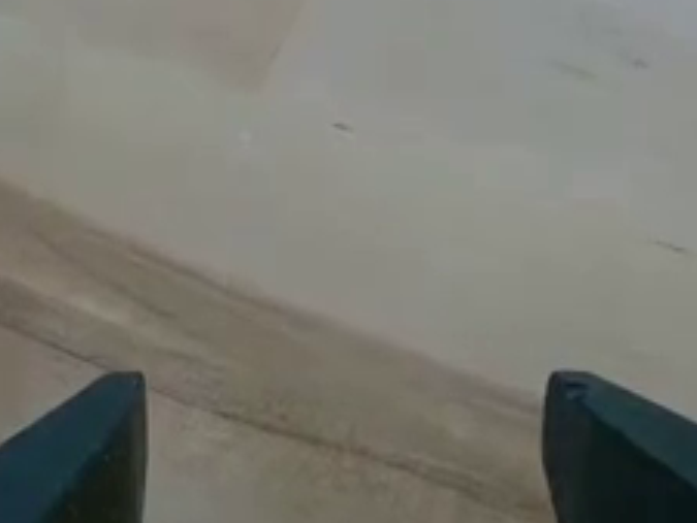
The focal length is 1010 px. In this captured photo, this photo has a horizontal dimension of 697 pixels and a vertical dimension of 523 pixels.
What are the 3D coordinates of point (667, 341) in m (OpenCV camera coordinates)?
(0.044, 0.011, 0.144)

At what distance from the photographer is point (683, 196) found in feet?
0.496

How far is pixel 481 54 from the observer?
6.41 inches

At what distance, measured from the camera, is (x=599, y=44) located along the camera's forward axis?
0.161 meters

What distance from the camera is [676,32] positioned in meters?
0.160

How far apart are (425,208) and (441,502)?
4.4cm

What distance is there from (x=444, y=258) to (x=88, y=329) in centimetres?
5.6

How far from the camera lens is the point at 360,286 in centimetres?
15.2

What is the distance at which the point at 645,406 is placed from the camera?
0.097 meters

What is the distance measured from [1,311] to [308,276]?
0.162ft

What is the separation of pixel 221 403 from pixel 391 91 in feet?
0.185

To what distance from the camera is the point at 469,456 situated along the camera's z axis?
14.2 cm

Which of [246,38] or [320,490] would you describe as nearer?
[320,490]

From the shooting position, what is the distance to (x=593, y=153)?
15.5 cm

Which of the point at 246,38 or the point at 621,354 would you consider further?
the point at 246,38

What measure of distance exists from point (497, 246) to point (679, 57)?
42 millimetres

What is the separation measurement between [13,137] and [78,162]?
1.3 centimetres

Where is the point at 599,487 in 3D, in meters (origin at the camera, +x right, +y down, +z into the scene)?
(0.023, 0.021, 0.094)

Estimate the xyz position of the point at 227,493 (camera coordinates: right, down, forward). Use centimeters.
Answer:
(-1.7, 3.3, 14.3)

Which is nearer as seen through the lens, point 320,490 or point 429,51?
point 320,490

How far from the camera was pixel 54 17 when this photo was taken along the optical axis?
0.175 meters
